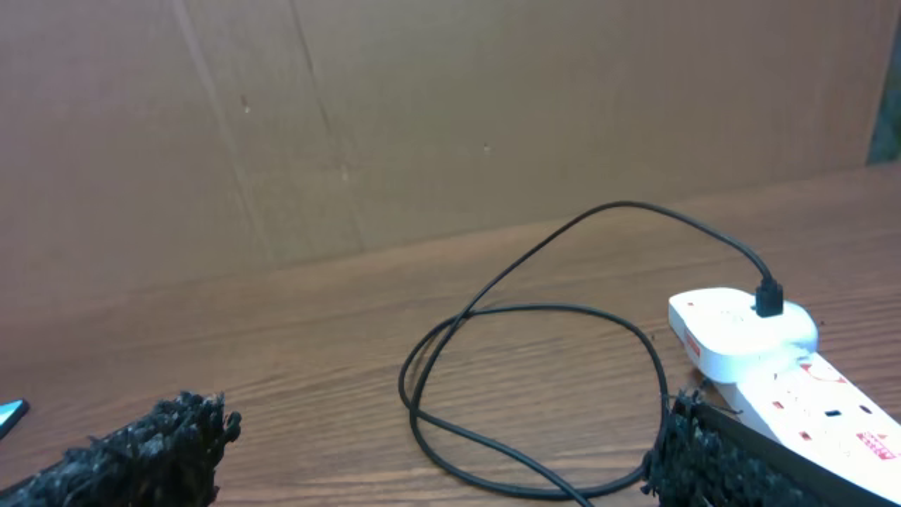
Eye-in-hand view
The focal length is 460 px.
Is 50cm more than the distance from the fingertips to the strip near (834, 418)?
yep

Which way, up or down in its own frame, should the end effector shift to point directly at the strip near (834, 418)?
down

